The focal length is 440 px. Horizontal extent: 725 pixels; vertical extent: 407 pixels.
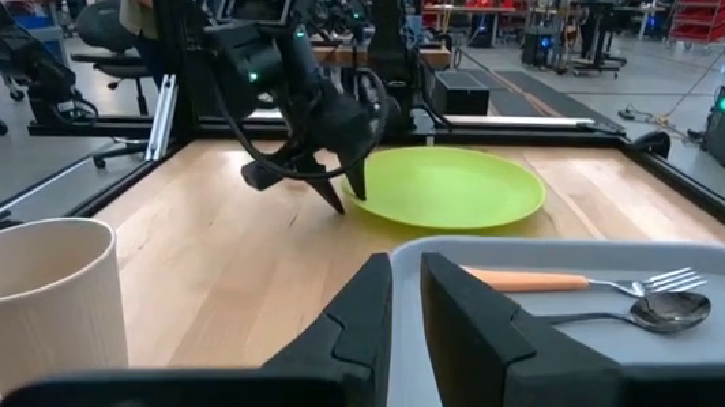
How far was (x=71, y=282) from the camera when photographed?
0.215 meters

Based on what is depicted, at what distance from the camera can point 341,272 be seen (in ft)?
1.323

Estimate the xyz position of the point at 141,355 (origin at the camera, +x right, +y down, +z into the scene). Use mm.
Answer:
(-154, 106, 309)

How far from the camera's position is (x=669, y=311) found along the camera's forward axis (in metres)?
0.333

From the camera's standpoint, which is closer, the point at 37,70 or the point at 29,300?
the point at 29,300

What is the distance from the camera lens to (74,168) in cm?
305.3

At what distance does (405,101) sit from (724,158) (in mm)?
3270

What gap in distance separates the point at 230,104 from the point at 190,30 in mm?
417

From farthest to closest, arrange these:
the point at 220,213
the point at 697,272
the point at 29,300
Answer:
the point at 220,213 > the point at 697,272 > the point at 29,300

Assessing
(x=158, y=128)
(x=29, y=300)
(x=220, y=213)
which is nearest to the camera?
(x=29, y=300)

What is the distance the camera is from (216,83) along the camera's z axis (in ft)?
1.241

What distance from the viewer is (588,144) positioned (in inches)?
28.76

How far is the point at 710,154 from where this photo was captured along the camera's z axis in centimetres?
309.1

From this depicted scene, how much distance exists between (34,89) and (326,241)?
632 mm

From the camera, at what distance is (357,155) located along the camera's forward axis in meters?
0.437

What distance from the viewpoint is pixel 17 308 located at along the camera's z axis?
20.3 centimetres

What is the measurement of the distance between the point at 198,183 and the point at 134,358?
0.325 m

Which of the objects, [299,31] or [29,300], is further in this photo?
[299,31]

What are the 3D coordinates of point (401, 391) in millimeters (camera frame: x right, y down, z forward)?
(25, 118, 279)

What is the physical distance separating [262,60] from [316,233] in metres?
0.185

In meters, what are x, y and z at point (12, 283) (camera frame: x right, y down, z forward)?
(-0.198, 0.046, 0.251)

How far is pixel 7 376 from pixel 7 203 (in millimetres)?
2927
